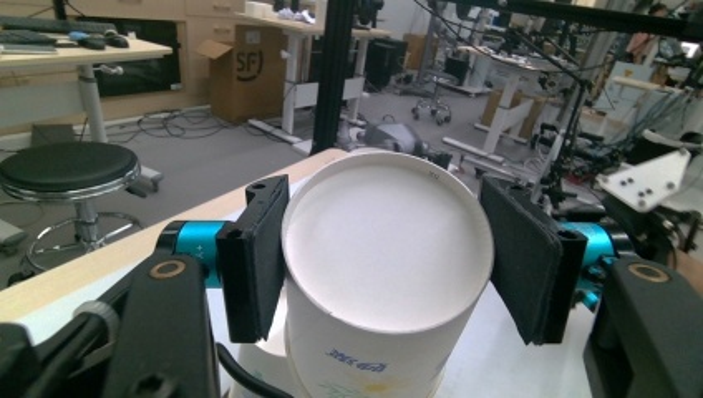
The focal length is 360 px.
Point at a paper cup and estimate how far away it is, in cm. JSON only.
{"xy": [387, 231], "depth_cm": 9.1}
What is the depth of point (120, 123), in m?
2.33
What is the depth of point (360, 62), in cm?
287.7
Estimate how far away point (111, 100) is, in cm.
225.5
